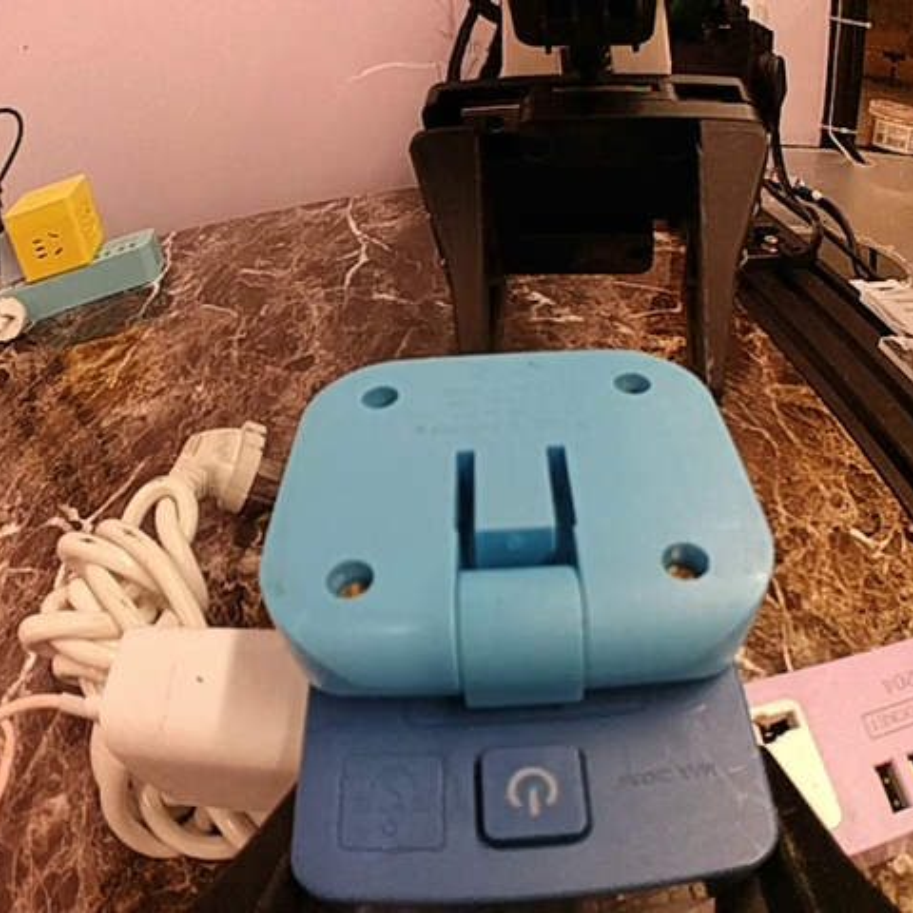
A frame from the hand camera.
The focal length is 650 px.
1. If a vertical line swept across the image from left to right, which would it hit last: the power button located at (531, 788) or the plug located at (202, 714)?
the power button
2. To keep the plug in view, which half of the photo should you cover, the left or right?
right
